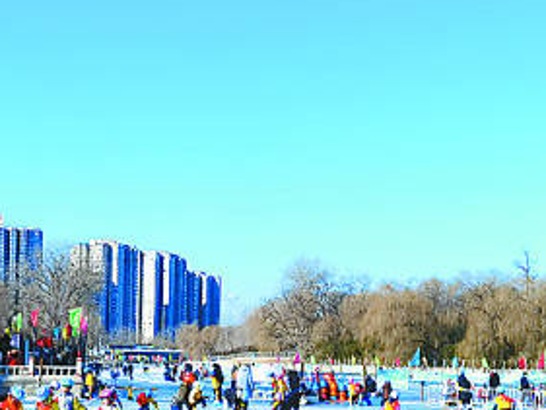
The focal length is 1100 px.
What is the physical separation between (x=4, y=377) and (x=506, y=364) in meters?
32.2

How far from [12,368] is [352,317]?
33021 mm

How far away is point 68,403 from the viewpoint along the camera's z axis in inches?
685

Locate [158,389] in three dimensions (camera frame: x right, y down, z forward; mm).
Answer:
(-5446, 8765, 51794)

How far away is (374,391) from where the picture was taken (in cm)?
4153

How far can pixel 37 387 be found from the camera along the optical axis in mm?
47107

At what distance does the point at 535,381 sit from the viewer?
4713 centimetres

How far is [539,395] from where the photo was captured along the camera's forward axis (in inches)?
1439

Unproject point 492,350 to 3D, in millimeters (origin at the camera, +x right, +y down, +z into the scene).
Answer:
(13208, 8779, 66215)

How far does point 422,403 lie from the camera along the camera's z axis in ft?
139

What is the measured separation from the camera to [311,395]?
42916 mm

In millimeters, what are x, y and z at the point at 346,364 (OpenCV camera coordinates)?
(5352, 11544, 79402)

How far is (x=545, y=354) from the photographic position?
215 ft

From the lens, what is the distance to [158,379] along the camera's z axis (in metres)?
68.7
